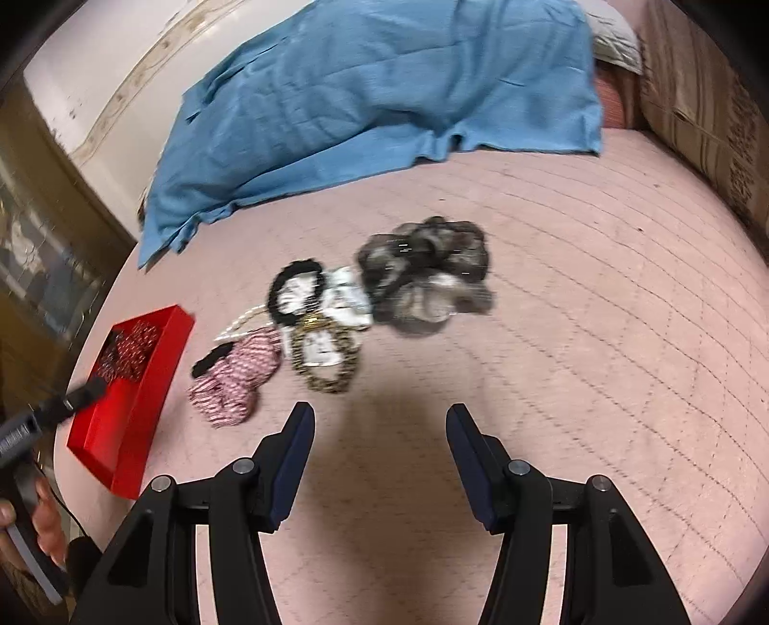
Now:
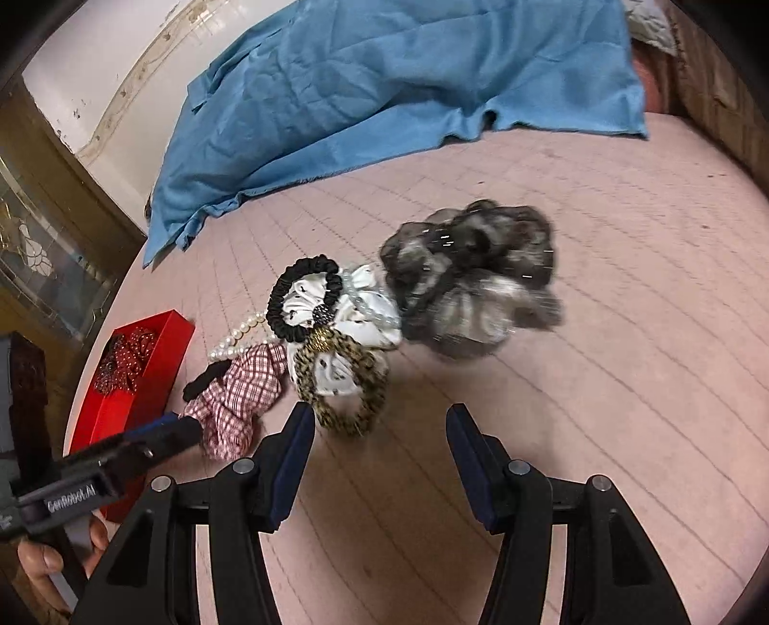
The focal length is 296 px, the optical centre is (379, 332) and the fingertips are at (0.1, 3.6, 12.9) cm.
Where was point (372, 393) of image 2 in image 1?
[348, 361]
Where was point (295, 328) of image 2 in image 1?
[288, 315]
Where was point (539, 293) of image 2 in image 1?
[476, 286]
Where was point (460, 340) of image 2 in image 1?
[413, 320]
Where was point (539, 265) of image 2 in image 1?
[475, 265]
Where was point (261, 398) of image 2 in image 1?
[261, 369]
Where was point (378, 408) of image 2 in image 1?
[352, 372]
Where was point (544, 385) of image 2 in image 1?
[479, 354]
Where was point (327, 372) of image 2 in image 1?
[313, 348]
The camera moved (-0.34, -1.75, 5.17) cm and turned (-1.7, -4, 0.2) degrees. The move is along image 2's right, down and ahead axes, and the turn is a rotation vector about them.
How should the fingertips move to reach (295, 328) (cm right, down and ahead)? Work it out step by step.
In image 1: (288, 315)
Lens distortion: small
Without the rotation = (288, 315) rotated by (1.7, 4, -0.2) degrees = (310, 307)
Shift in y = 307 - 328 = -21 px
Pixels from centre = 307 - 332 = -25 px
Depth = (focal length · move down - pixels from centre · move ahead) / shift = (296 · (-1.75) - (-25) · 5.17) / (-21) = (-518 - (-129.25)) / (-21) = -388.75 / (-21) = 18.5 cm
Right of the camera ≈ -5.4 cm
Down from the camera ≈ -0.3 cm
Offset = (right, down, depth) - fingertips = (-5.4, -0.3, 18.5) - (0.1, 3.6, 12.9) = (-5.5, -3.9, 5.6) cm
Between the fingers? no
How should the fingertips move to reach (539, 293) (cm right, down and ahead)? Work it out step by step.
In image 1: (476, 286)
Lens distortion: too large to triangulate
Depth by eye ≈ 13.2 cm
Right of the camera ≈ 8.0 cm
Down from the camera ≈ -1.9 cm
Offset = (right, down, depth) - fingertips = (8.0, -1.9, 13.2) - (0.1, 3.6, 12.9) = (7.9, -5.5, 0.3) cm
Between the fingers? no
